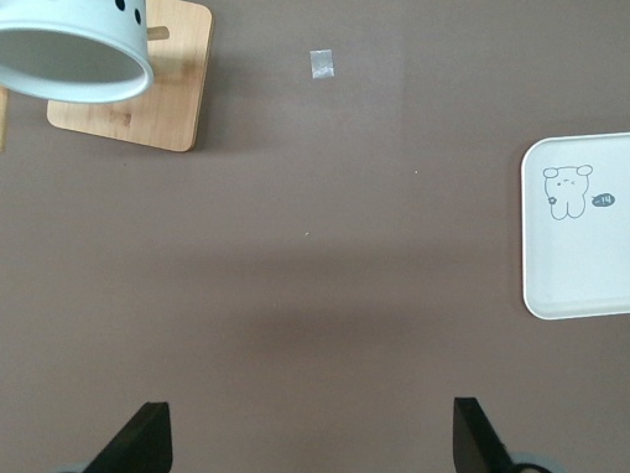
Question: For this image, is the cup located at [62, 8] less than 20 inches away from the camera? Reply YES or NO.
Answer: YES.

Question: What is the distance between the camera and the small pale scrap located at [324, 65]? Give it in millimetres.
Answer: 533 millimetres.

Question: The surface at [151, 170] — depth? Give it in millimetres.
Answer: 558 millimetres.

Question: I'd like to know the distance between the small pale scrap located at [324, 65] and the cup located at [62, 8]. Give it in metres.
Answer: 0.325 metres.

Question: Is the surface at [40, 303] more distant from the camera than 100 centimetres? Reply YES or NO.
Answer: NO.

